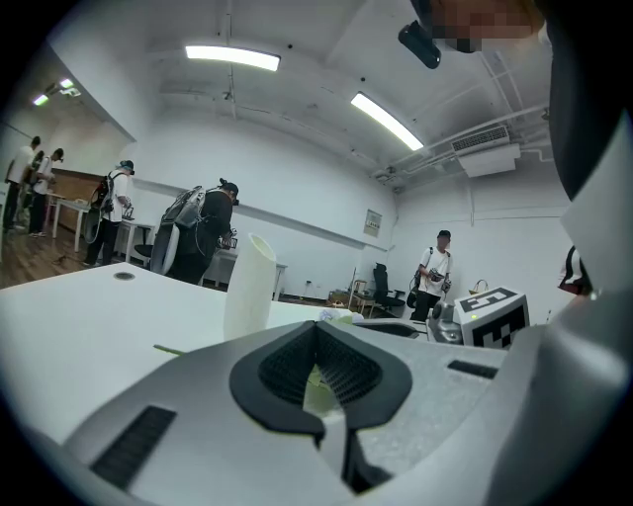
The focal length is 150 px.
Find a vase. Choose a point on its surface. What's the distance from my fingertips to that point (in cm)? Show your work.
Where the fingertips would meet: at (325, 319), depth ≈ 11.0 cm
Vase: at (246, 287), depth ≈ 19.8 cm
Ahead = object depth - fingertip depth = 19.8 - 11.0 = 8.8 cm
Right of the fingertips ≈ -10.4 cm
Down from the fingertips ≈ -0.2 cm
Distance = √(ahead² + right² + down²) = √(8.8² + (-10.4)² + (-0.2)²) = 13.6 cm
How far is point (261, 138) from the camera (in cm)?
226.8
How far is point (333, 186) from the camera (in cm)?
280.6
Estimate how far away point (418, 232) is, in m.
2.728
